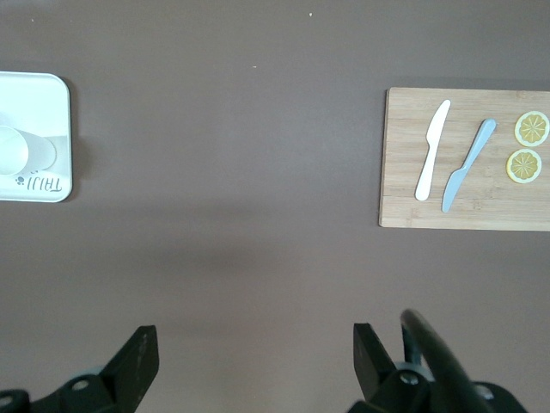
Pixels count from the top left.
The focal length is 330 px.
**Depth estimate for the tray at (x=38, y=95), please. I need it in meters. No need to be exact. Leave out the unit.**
0.57

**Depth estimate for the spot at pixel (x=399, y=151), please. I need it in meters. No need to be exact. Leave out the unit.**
0.57

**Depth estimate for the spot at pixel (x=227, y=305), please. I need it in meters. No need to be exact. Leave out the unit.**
0.62

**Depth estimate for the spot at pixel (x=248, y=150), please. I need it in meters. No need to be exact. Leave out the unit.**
0.58

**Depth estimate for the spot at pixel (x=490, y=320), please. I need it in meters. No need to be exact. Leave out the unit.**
0.62

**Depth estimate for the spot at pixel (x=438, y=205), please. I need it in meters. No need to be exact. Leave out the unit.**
0.58

